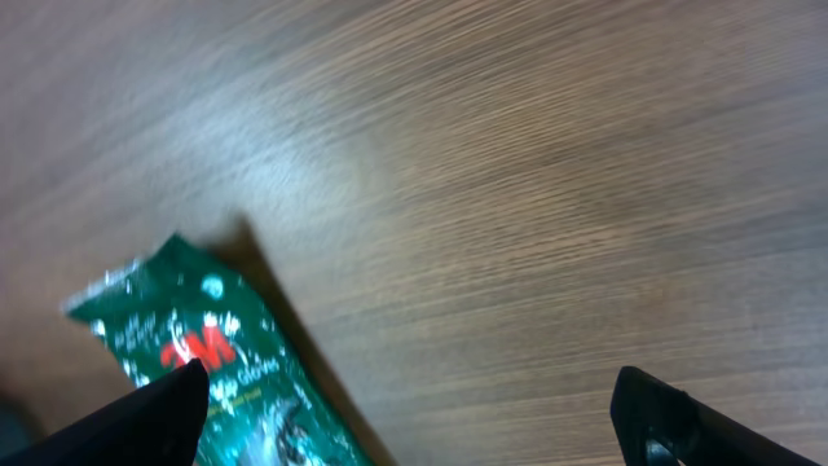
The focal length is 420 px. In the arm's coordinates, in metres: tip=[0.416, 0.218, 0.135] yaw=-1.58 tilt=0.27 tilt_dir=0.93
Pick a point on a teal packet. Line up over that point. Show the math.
Teal packet: at (171, 311)
Going straight down, the gripper lands at: (468, 227)
Error right in the image ≈ -0.193 m
Error up in the image ≈ -0.068 m
Image right, in the arm's axes = (cos(yaw), sin(yaw)) = (cos(-1.58), sin(-1.58)) = (-0.009, -1.000)
Image up, in the arm's axes = (-sin(yaw), cos(yaw)) = (1.000, -0.009)
Move = error right × image right + error up × image up = -0.193 × (-0.009, -1.000) + (-0.068) × (1.000, -0.009) = (-0.066, 0.194) m
Goal = tip + move = (0.416, 0.218) + (-0.066, 0.194) = (0.350, 0.412) m
Distance to move = √((-0.066)² + 0.194²) = 0.205 m
Lined up already (within 0.02 m)? 0.205 ≥ 0.02, so no
